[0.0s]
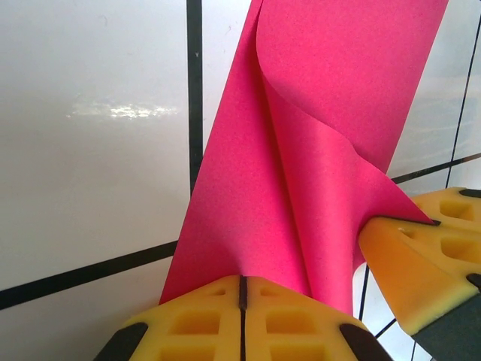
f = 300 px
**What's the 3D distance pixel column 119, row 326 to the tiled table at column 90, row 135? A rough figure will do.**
46mm

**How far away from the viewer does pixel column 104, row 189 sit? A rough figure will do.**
63mm

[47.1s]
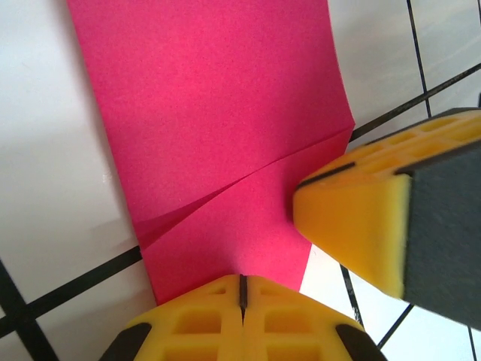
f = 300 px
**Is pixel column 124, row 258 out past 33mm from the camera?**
yes

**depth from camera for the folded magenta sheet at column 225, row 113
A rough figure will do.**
92mm

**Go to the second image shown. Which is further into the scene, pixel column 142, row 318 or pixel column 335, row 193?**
pixel column 335, row 193

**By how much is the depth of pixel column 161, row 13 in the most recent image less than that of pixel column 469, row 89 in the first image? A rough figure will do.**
112mm

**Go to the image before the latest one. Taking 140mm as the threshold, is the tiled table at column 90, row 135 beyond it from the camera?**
no

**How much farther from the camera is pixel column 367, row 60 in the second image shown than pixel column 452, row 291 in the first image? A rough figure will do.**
46mm

